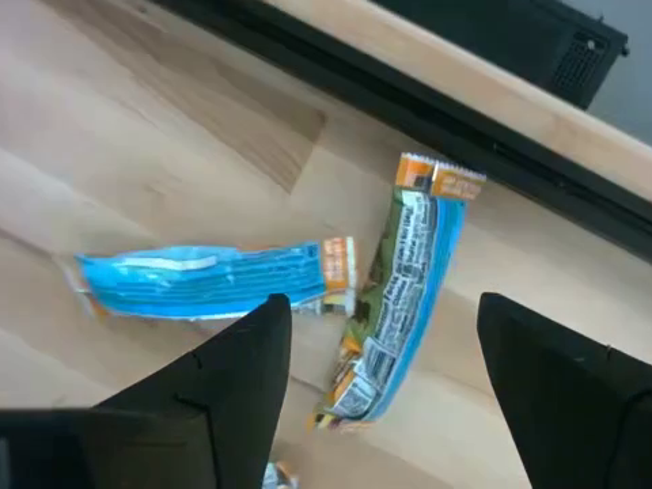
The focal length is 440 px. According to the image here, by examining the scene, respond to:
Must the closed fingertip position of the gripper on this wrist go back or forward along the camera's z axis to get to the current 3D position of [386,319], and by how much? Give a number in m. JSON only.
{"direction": "forward", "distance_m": 0.078}

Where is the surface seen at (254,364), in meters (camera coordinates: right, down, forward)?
(-0.012, 0.020, 0.076)

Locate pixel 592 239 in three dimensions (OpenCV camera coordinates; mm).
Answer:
(117, -2, 186)

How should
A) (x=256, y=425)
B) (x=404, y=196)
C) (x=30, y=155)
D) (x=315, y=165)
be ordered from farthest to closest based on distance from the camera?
(x=30, y=155)
(x=315, y=165)
(x=404, y=196)
(x=256, y=425)

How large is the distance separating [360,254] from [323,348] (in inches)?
1.95

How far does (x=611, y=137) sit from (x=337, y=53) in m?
0.12

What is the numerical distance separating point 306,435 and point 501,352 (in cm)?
15.7

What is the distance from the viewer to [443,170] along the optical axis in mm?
179

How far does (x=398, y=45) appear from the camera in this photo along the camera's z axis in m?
0.18

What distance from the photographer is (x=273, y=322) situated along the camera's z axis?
88 millimetres

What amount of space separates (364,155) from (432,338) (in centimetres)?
9.1

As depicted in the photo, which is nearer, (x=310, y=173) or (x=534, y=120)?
(x=534, y=120)

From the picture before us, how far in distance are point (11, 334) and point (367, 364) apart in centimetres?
19.1

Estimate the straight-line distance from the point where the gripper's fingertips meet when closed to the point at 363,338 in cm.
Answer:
9.1

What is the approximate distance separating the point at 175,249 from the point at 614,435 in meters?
0.18

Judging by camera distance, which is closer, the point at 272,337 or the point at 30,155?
the point at 272,337

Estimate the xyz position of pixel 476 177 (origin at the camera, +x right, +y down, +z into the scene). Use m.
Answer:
(0.065, -0.029, 0.187)

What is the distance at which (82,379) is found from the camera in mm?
240

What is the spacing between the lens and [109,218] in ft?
0.74

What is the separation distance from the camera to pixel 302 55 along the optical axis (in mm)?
184

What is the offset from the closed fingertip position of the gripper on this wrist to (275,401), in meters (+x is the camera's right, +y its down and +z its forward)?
(-0.028, 0.014, -0.018)

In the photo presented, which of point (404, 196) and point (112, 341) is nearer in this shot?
point (404, 196)

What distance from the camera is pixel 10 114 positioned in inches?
8.86

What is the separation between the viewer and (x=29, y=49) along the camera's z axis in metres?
0.22

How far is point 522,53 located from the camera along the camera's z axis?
2.074ft

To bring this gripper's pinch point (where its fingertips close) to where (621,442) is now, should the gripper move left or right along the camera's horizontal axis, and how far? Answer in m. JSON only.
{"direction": "right", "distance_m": 0.023}

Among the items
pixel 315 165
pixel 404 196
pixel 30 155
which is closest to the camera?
pixel 404 196
